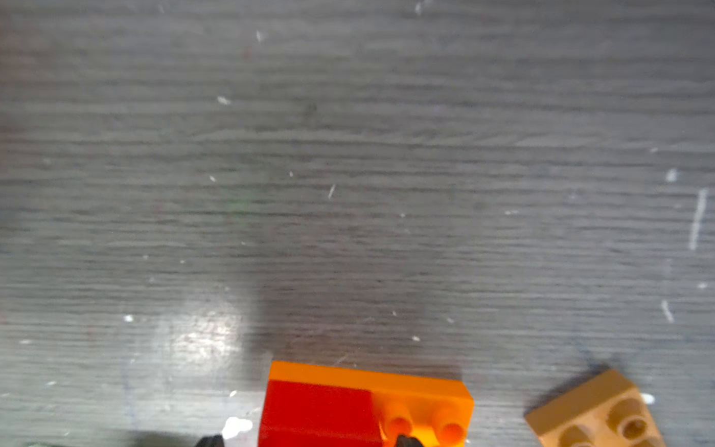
The range offset of the surface at (646, 344) beyond the surface at (99, 187) is 2.4 cm.
The surface at (215, 305) has a depth from the camera of 9.9 cm.
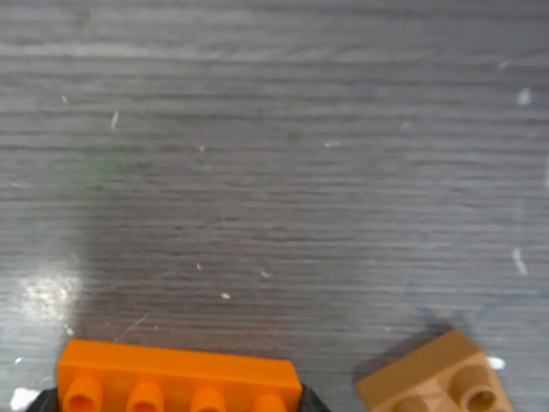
The surface at (42, 249) has a depth from the camera of 7.1 cm.
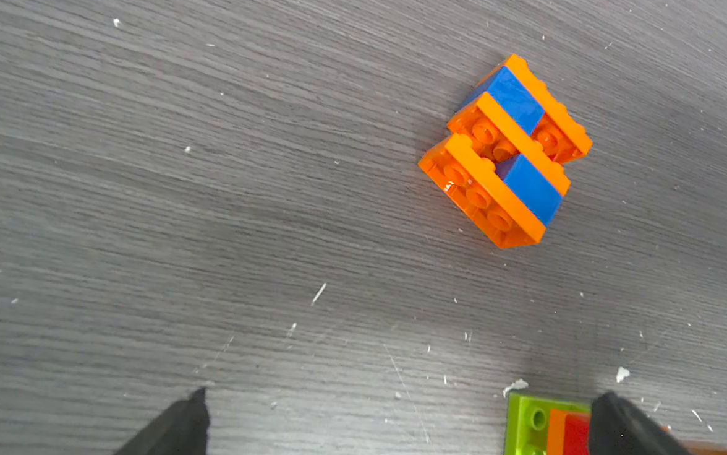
The surface at (653, 437) has a depth from the camera of 7.6 cm.
